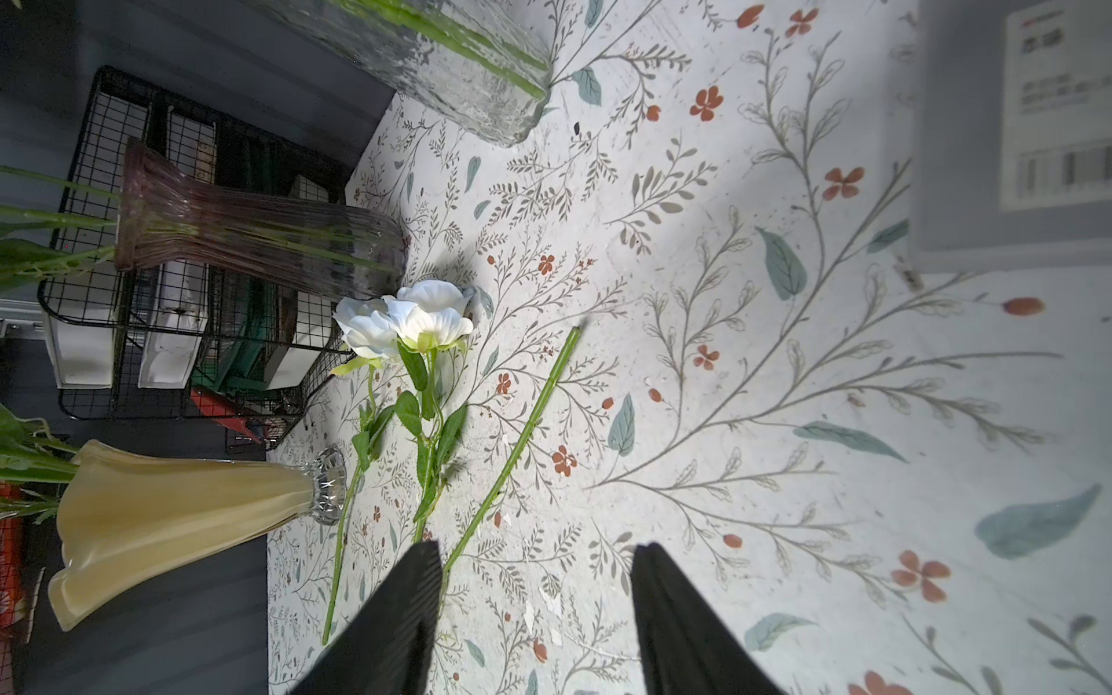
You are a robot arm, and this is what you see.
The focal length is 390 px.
Question: Edge to edge, how wide is the large bluish-white rose at (426,307), in millimeters?
Answer: about 62 mm

Question: How far is the green flower stem at (573,336) from where the picture was taken, in millimeters?
Answer: about 246 mm

